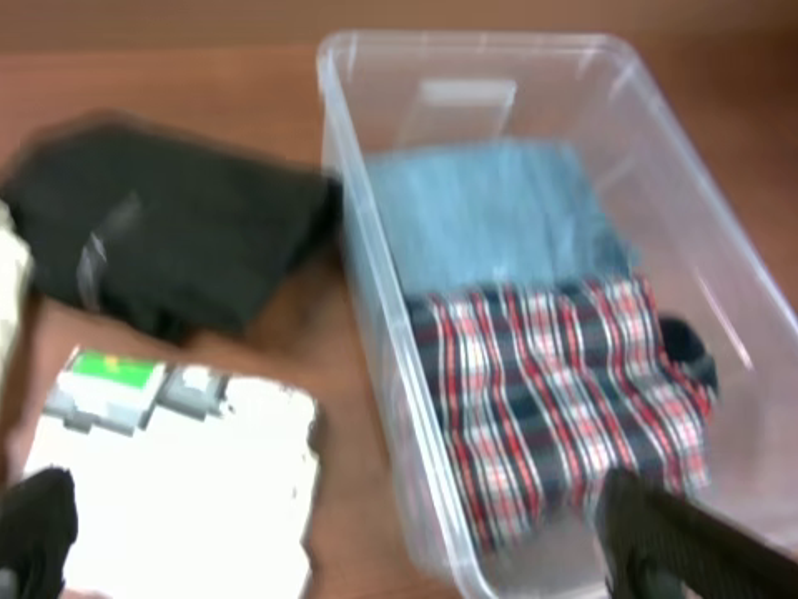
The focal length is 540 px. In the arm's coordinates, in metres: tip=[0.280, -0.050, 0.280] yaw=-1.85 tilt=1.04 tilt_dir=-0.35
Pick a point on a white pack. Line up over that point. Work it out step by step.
White pack: at (182, 483)
Spot straight below the gripper: below the image
Gap right in the image ≈ -0.066 m
Gap up in the image ≈ 0.066 m
Image right, in the arm's axes = (cos(yaw), sin(yaw)) = (cos(-1.85), sin(-1.85)) = (-0.276, -0.961)
Image up, in the arm's axes = (-sin(yaw), cos(yaw)) = (0.961, -0.276)
Move = gap right × image right + gap up × image up = -0.066 × (-0.276, -0.961) + 0.066 × (0.961, -0.276) = (0.082, 0.045) m
Target = tip + move = (0.280, -0.050) + (0.082, 0.045) = (0.362, -0.005) m
Length of the move = √(0.082² + 0.045²) = 0.094 m
Already lined up (within 0.02 m)? 0.094 ≥ 0.02, so no
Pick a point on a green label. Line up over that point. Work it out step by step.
Green label: at (115, 370)
Spot straight below the gripper: below the image
Gap right in the image ≈ -0.134 m
Gap up in the image ≈ 0.154 m
Image right, in the arm's axes = (cos(yaw), sin(yaw)) = (cos(-1.85), sin(-1.85)) = (-0.276, -0.961)
Image up, in the arm's axes = (-sin(yaw), cos(yaw)) = (0.961, -0.276)
Move = gap right × image right + gap up × image up = -0.134 × (-0.276, -0.961) + 0.154 × (0.961, -0.276) = (0.185, 0.086) m
Target = tip + move = (0.280, -0.050) + (0.185, 0.086) = (0.465, 0.036) m
Length of the move = √(0.185² + 0.086²) = 0.204 m
Already lined up (within 0.02 m)? 0.204 ≥ 0.02, so no
